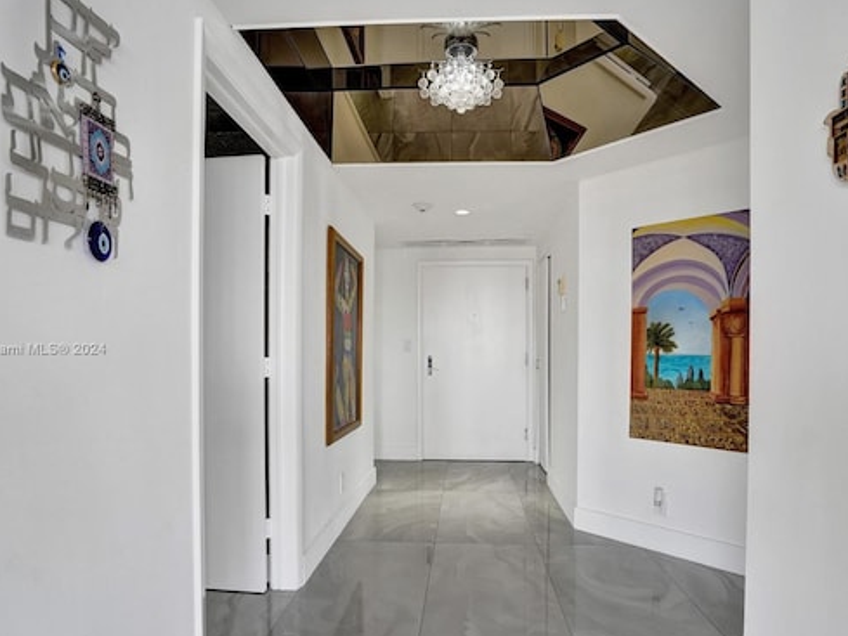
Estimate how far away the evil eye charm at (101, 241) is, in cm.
112.1
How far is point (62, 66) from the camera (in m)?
1.00
